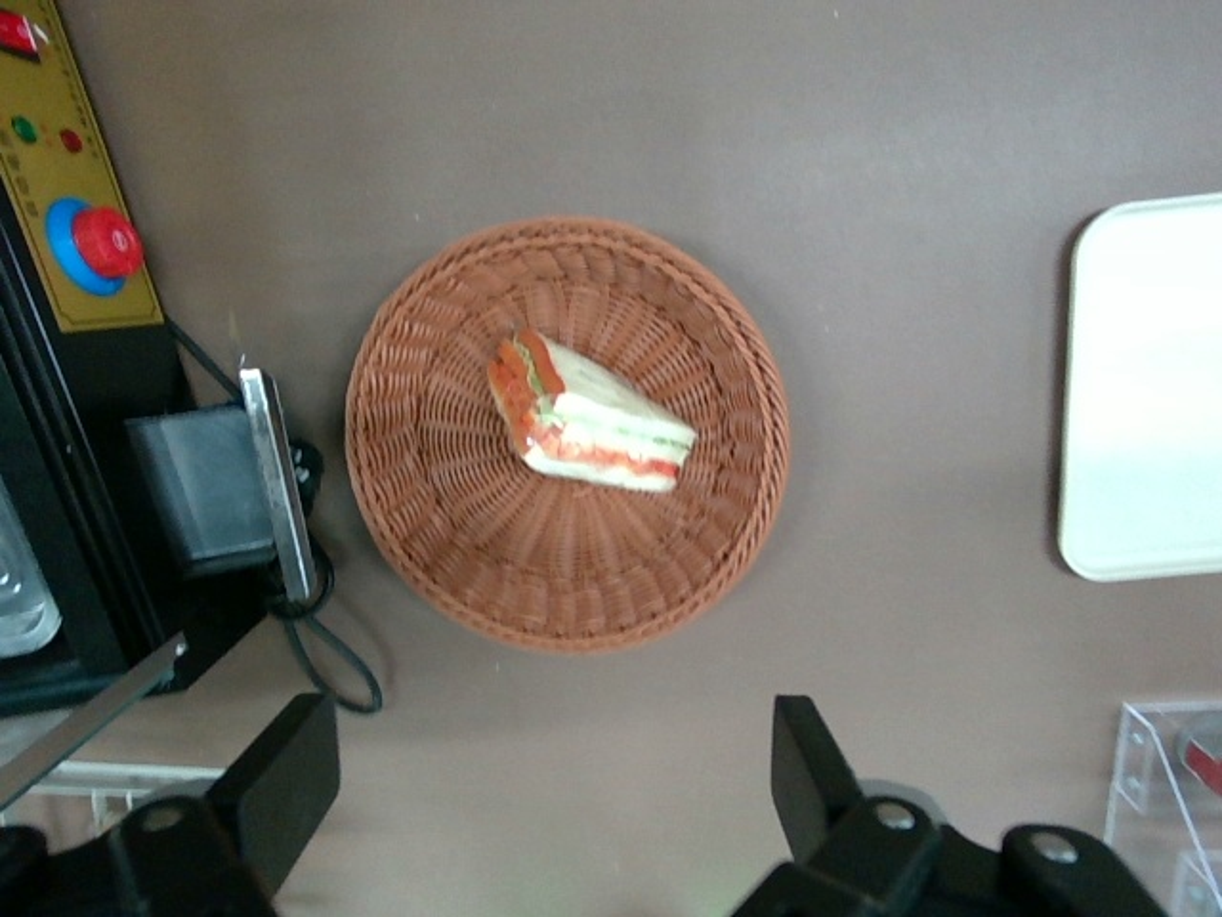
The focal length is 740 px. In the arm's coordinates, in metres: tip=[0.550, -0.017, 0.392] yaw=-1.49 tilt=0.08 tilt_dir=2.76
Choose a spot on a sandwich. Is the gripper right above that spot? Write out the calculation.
Sandwich: at (579, 425)
Where the gripper would land: (610, 442)
Offset right in the image ≈ -0.017 m
Offset up in the image ≈ 0.013 m
Image right, in the arm's axes = (cos(yaw), sin(yaw)) = (cos(-1.49), sin(-1.49)) = (0.081, -0.997)
Image up, in the arm's axes = (-sin(yaw), cos(yaw)) = (0.997, 0.081)
Move = offset right · image right + offset up · image up = -0.017 · (0.081, -0.997) + 0.013 · (0.997, 0.081) = (0.012, 0.018) m
Target = tip + move = (0.550, -0.017) + (0.012, 0.018) = (0.562, 0.001) m
Length of the move = √(0.012² + 0.018²) = 0.022 m
Lined up (within 0.02 m)? 0.022 ≥ 0.02, so no
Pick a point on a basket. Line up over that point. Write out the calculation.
Basket: at (541, 562)
Where the gripper would land: (610, 442)
Offset right in the image ≈ -0.057 m
Offset up in the image ≈ -0.112 m
Image right, in the arm's axes = (cos(yaw), sin(yaw)) = (cos(-1.49), sin(-1.49)) = (0.081, -0.997)
Image up, in the arm's axes = (-sin(yaw), cos(yaw)) = (0.997, 0.081)
Move = offset right · image right + offset up · image up = -0.057 · (0.081, -0.997) + (-0.112) · (0.997, 0.081) = (-0.116, 0.048) m
Target = tip + move = (0.550, -0.017) + (-0.116, 0.048) = (0.434, 0.031) m
Length of the move = √((-0.116)² + 0.048²) = 0.126 m
Lined up to begin with (within 0.02 m)? 0.126 ≥ 0.02, so no
